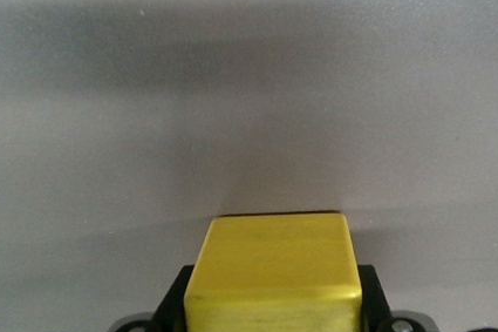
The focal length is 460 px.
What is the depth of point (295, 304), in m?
0.128
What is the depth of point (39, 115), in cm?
15.4
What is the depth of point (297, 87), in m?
0.157
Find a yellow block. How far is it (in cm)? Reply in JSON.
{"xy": [273, 292], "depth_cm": 12.9}
